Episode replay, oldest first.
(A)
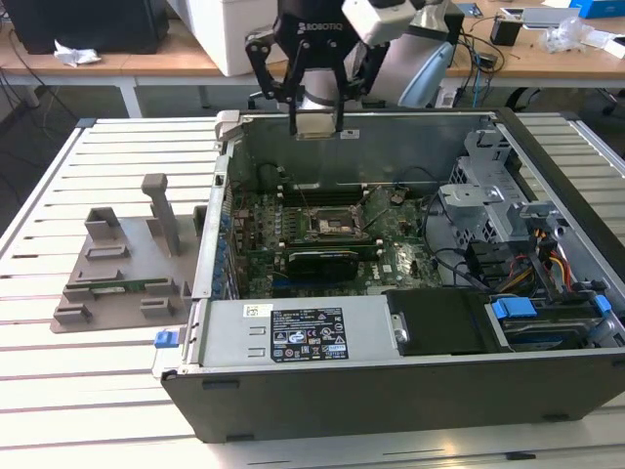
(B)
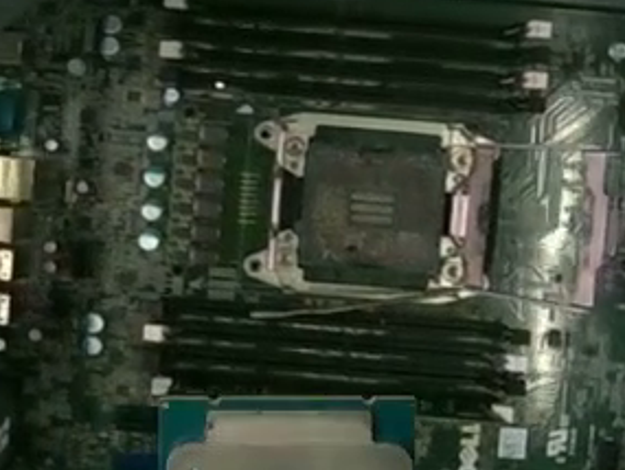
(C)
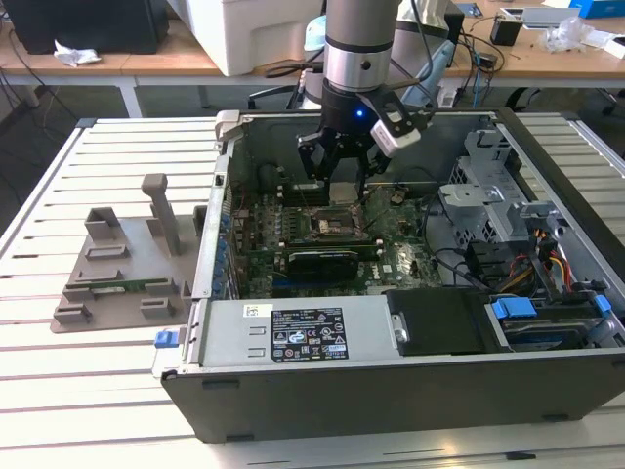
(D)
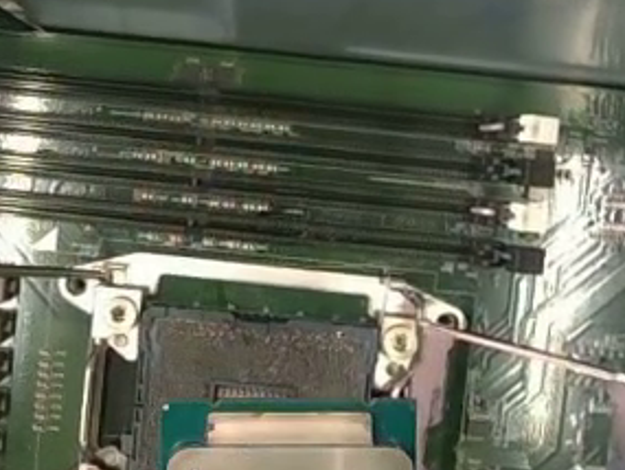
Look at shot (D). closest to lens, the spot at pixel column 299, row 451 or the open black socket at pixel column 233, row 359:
spot at pixel column 299, row 451
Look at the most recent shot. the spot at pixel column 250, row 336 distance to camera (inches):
8.7
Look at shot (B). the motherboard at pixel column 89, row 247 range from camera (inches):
14.4
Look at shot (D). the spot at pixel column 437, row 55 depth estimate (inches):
8.4
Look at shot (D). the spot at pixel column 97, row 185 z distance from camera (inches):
8.5
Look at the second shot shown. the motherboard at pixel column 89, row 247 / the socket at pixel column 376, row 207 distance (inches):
4.8
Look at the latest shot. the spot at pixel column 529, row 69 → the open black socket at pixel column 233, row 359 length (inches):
4.0
